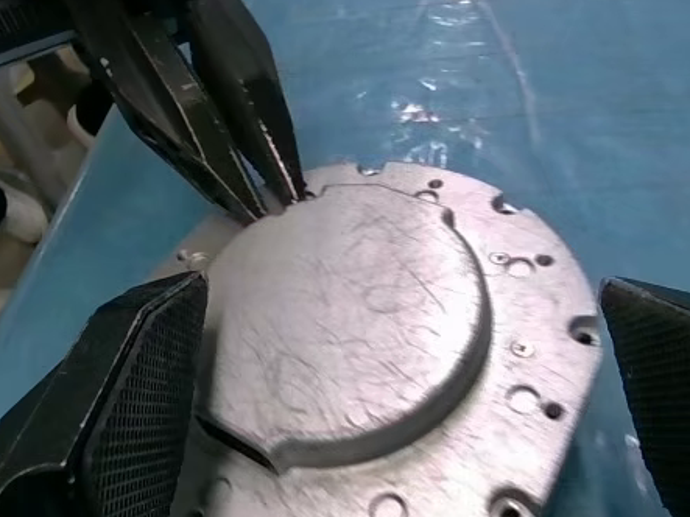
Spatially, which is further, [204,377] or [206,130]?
[206,130]

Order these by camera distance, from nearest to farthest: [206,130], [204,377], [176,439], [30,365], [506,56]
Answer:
1. [176,439]
2. [204,377]
3. [206,130]
4. [30,365]
5. [506,56]

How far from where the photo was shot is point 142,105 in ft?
0.418

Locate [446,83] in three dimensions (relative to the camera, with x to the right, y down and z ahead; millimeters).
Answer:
(36, -62, 221)

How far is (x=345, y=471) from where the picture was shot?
0.091m

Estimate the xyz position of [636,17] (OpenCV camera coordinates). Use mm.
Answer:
(110, -91, 233)

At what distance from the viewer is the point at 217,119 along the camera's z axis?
126 millimetres

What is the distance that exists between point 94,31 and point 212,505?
0.101 meters

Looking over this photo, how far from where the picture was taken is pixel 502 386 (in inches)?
3.73

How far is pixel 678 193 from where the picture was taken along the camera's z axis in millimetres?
177

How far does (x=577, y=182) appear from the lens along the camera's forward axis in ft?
0.602

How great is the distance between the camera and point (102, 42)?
0.432ft

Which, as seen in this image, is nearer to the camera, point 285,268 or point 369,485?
point 369,485

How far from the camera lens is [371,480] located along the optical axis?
8.9 cm

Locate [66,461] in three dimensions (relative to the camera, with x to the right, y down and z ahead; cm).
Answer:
(-2.6, 1.9, 5.8)

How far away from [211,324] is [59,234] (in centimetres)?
11.0

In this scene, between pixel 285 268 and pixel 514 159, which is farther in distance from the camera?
pixel 514 159

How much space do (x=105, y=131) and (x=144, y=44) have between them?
10.2 centimetres

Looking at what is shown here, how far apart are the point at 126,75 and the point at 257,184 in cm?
3.6

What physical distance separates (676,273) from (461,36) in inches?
4.92

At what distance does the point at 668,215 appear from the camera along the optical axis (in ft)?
0.566

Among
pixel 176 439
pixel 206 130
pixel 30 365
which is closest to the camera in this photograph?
pixel 176 439

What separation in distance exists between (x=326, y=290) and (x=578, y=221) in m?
0.096
